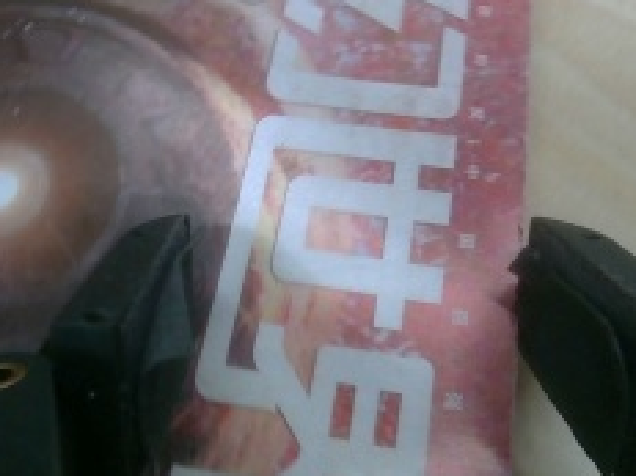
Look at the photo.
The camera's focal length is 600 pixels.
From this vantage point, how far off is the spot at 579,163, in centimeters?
12.5 centimeters
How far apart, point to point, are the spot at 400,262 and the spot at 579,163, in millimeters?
53 millimeters
